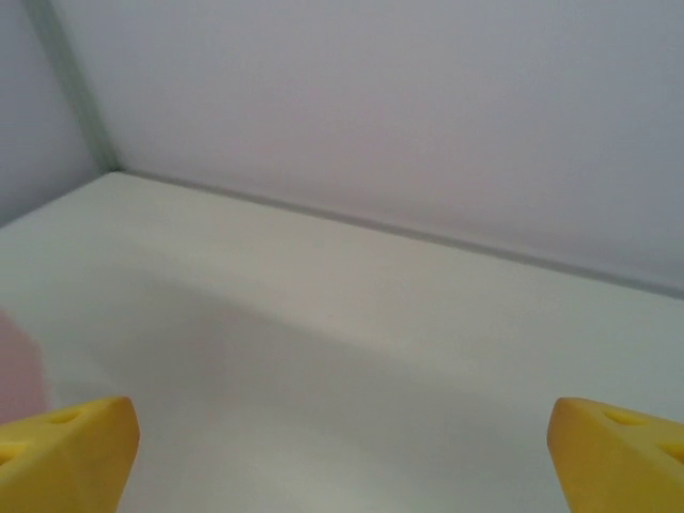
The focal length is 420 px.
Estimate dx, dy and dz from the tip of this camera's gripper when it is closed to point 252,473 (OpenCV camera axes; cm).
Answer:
(-7.4, 13.8, 23.6)

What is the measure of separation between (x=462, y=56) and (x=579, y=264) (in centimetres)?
28.7

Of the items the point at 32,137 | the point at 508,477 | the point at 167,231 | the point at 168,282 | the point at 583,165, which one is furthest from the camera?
the point at 32,137

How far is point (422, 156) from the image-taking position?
54.0 centimetres

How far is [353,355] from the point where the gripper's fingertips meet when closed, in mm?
329

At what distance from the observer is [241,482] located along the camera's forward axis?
1.067 feet

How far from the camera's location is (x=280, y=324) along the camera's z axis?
458 millimetres

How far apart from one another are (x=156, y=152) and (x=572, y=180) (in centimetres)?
72.3

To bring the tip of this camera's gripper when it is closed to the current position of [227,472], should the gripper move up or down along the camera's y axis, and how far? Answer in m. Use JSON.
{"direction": "down", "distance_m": 0.139}

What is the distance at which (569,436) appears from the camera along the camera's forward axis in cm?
8.7

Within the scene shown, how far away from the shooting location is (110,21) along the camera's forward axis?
0.655 m

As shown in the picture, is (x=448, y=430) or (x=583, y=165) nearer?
(x=448, y=430)

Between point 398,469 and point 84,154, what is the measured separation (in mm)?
820

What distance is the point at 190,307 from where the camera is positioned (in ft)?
1.614

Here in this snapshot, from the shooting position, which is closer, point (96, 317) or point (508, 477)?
point (508, 477)

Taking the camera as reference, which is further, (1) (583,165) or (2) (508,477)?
(1) (583,165)

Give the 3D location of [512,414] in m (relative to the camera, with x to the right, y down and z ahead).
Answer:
(0.143, 0.134, 0.352)

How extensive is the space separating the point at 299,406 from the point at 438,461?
0.417 ft

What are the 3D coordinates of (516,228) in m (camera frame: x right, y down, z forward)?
(0.223, -0.036, 0.537)

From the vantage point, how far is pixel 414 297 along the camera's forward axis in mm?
474

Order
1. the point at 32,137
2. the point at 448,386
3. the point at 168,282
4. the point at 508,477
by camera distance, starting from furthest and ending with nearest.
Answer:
the point at 32,137
the point at 168,282
the point at 448,386
the point at 508,477

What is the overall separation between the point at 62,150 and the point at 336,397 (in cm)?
72.7

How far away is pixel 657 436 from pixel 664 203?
0.469m

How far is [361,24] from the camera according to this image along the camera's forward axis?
0.471m

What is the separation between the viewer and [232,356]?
1.402ft

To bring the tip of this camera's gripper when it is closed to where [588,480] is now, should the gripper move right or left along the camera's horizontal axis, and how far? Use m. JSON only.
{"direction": "right", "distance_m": 0.047}

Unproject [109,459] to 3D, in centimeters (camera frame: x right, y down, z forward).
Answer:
(-4.7, 4.1, 8.3)
